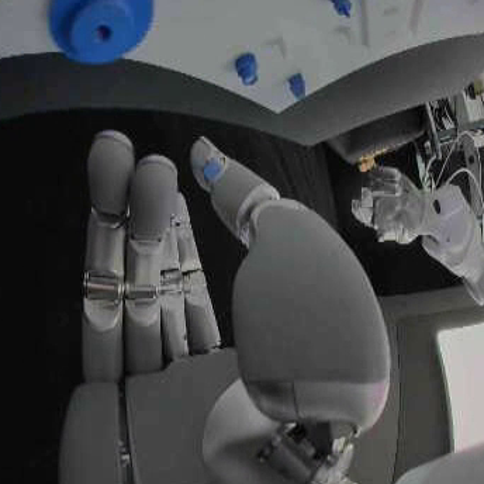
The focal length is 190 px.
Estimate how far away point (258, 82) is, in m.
0.197
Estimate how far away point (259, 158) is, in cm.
111.8
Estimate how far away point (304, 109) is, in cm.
32.2
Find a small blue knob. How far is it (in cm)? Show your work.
Position in the image: (246, 65)
Edges: (246, 54), (246, 85)
Apparent span = 85 - 54 = 31 px
Physical span ≈ 2.5 cm
Depth = focal length · physical span / apparent span = 190 · 2.5 / 31 = 15.3 cm
